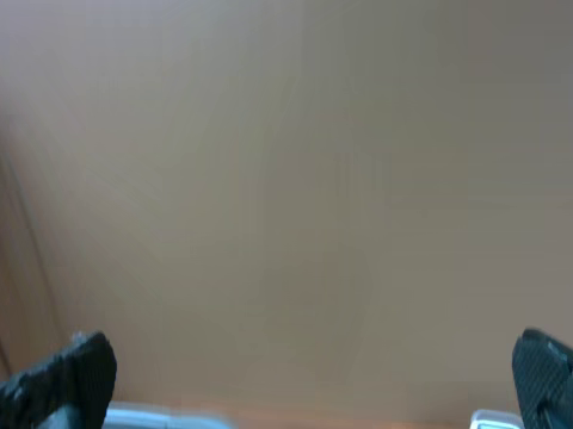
point (568, 383) depth (from camera) = 7cm.
point (36, 387) depth (from camera) = 7cm.
point (456, 354) depth (from camera) = 64cm.
point (164, 117) depth (from camera) = 55cm.
point (208, 97) depth (from camera) = 53cm.
point (71, 56) depth (from camera) = 54cm.
Euclidean distance point (164, 117) to point (71, 56) = 14cm.
distance camera to point (115, 107) = 56cm.
